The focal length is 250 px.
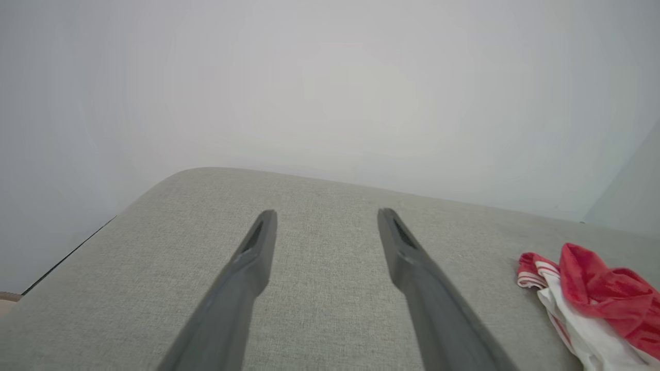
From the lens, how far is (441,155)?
0.567 metres

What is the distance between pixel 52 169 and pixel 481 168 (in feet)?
3.128

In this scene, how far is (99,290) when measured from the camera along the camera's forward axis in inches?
8.55

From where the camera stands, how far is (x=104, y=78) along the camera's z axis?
500mm

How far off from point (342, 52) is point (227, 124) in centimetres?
28.1

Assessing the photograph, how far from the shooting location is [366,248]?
293 mm

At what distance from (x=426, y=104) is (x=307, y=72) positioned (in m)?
0.251

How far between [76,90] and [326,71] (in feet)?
1.753

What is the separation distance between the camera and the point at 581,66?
1.562 ft

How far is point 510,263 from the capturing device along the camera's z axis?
11.67 inches

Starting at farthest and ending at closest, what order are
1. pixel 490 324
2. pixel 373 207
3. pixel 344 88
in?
pixel 344 88 > pixel 373 207 > pixel 490 324

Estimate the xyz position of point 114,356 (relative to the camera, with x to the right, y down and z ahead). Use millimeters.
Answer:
(-156, 131, 174)

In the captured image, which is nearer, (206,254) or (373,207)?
(206,254)

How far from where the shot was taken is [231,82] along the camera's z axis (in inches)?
19.63

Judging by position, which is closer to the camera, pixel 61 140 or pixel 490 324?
pixel 490 324

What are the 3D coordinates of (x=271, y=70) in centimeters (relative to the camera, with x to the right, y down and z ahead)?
(-10.9, -20.9, 48.8)

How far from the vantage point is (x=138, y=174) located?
24.00 inches

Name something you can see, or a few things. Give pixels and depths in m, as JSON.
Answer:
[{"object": "garment", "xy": [592, 304], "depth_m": 0.220}]
